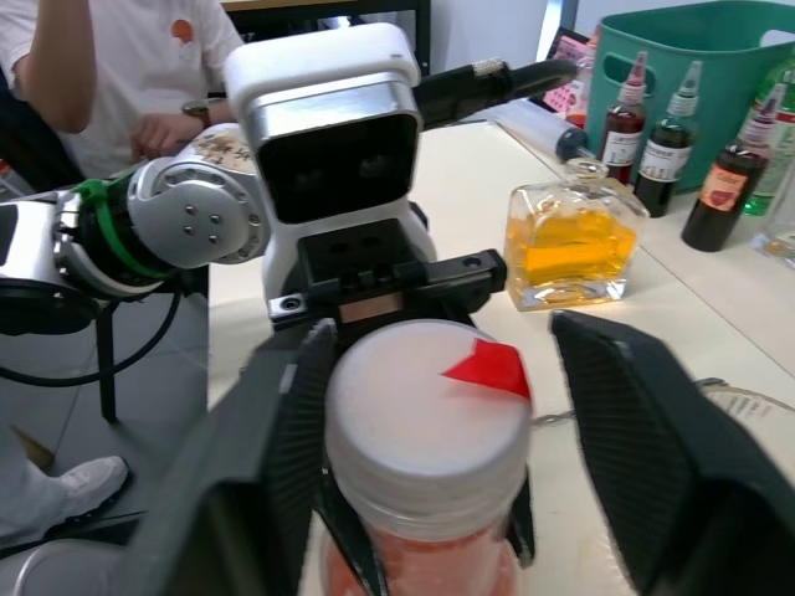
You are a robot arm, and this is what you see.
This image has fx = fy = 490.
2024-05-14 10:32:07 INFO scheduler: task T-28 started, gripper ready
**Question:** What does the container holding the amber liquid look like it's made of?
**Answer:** It looks like it's made of clear glass.

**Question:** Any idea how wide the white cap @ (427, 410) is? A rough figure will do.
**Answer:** 38 mm.

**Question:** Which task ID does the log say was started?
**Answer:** T-28

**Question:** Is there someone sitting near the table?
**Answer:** Yes, in the background.

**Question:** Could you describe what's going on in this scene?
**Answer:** A robot arm with a dark gripper is reaching over a pale table, where a white-capped container sits between the gripper fingers in the foreground. Several bottles, including one with amber liquid, stand on the right near a green bin. A person in a white shirt is in the background on the left.

